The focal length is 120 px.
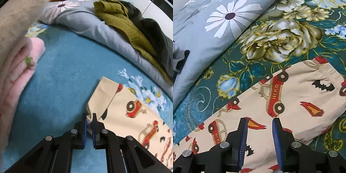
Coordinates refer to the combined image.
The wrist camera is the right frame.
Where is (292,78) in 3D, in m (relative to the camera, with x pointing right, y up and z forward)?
(0.070, 0.018, 0.255)

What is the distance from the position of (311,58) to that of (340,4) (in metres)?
0.274

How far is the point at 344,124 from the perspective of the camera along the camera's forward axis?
19.6cm

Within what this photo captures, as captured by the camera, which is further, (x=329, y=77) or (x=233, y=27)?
(x=233, y=27)

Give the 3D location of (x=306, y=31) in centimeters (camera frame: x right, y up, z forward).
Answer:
(13.3, 15.6, 30.6)

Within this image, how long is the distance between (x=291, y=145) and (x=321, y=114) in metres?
0.155

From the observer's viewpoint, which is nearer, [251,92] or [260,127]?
[260,127]

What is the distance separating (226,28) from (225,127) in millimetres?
306

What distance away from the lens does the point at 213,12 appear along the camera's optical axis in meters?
0.428

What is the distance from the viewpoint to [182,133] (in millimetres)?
351

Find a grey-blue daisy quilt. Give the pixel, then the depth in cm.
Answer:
(219, 18), 40.0 cm

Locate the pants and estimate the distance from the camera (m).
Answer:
[299,100], 0.233 m

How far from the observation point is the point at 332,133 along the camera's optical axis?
7.86 inches

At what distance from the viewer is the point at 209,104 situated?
34.1 centimetres

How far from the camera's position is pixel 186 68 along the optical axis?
0.374 meters

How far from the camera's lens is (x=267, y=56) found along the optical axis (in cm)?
32.0

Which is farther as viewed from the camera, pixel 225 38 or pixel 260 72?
pixel 225 38

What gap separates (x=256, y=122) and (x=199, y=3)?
0.898m

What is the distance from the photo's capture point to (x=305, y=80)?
0.242 metres
